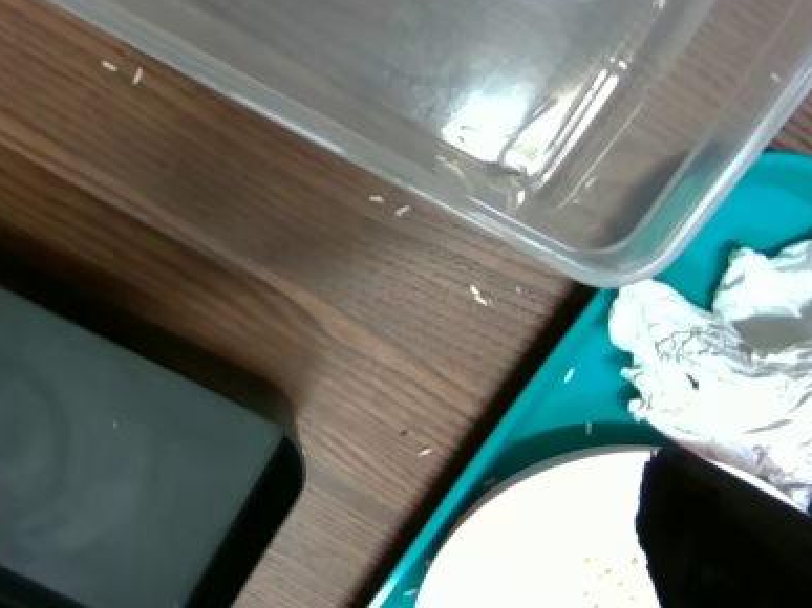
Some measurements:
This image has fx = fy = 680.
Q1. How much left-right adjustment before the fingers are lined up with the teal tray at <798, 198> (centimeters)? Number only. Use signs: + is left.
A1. -18.9

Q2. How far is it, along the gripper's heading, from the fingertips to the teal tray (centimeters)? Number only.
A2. 17.3

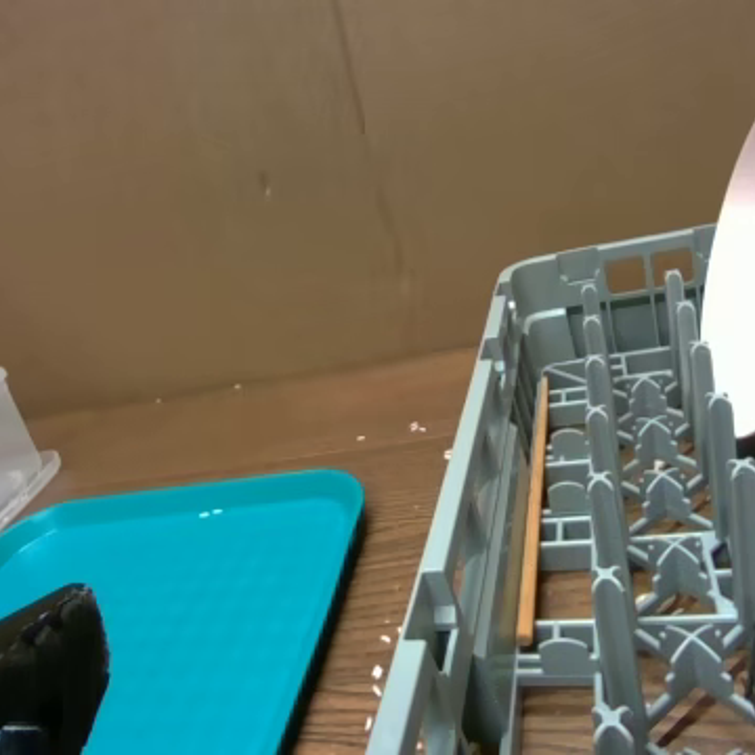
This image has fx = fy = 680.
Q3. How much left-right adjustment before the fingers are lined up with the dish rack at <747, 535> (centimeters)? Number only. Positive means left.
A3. -12.2

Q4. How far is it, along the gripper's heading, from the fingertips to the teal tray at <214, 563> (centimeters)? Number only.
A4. 27.3

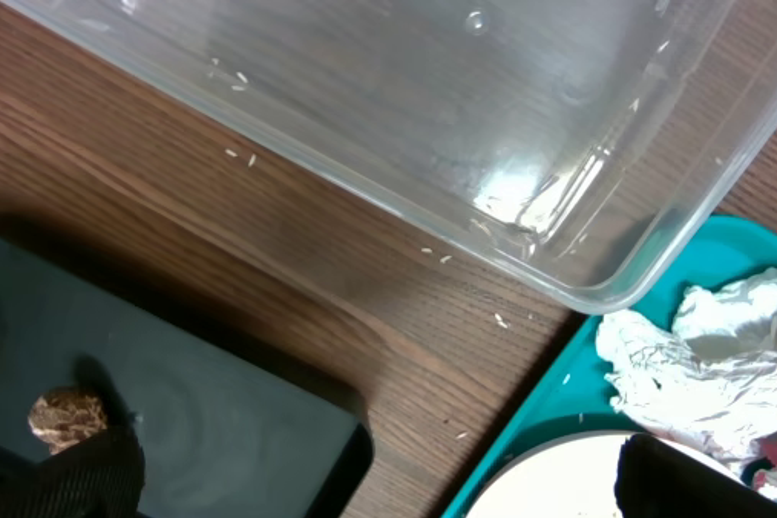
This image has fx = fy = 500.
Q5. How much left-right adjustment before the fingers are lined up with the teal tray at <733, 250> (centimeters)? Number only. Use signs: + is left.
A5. -18.9

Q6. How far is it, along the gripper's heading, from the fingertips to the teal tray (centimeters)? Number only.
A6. 17.3

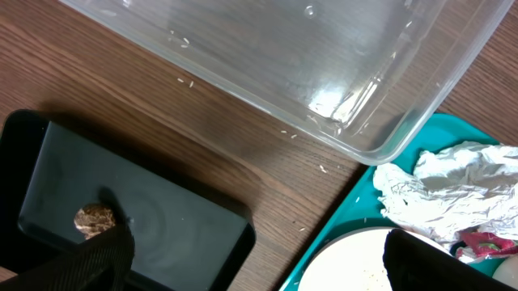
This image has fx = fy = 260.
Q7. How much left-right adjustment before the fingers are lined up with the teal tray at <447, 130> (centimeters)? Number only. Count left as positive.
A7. -19.1

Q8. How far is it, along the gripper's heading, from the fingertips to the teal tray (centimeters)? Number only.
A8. 17.5

